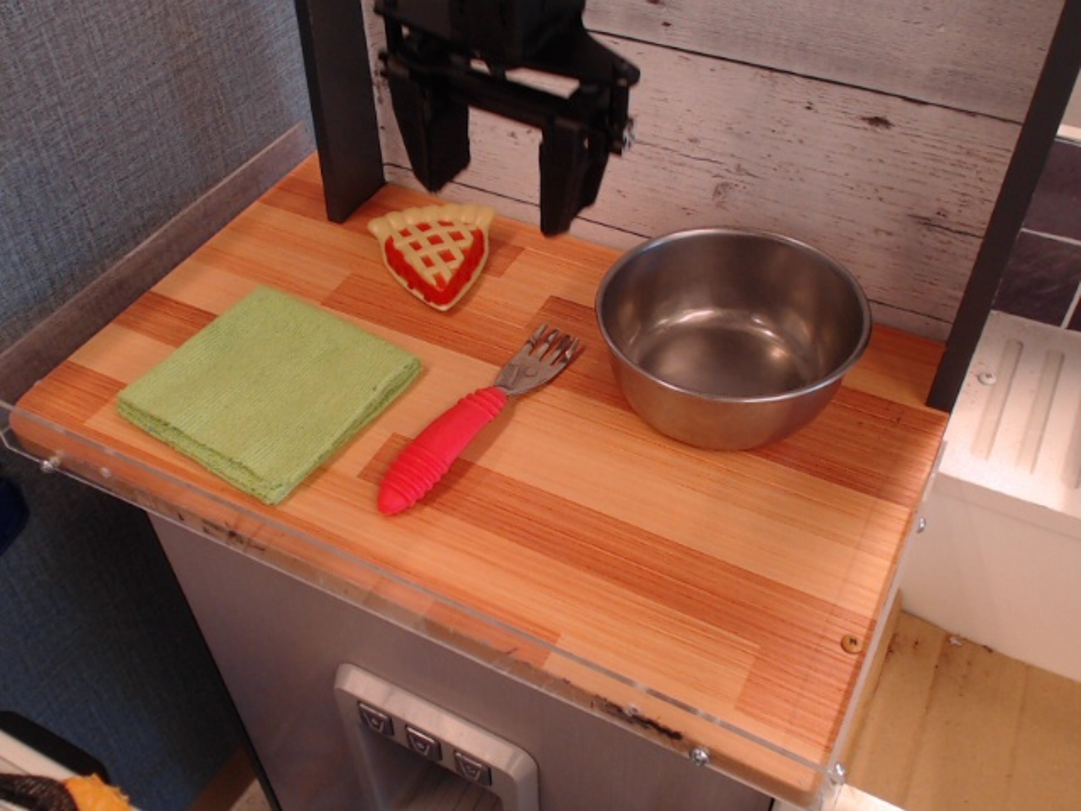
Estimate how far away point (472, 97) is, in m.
0.367
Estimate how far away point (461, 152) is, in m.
0.409
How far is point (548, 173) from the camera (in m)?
0.359
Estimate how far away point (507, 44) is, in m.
0.336
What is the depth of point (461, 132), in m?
0.403
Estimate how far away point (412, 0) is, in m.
0.369
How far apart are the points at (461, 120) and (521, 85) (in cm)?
4.3
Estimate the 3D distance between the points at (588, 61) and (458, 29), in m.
0.045
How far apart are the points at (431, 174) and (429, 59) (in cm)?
4.3
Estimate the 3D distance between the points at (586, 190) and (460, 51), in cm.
7.0
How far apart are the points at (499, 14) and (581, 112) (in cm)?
4.1
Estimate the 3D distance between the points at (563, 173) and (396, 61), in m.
0.075
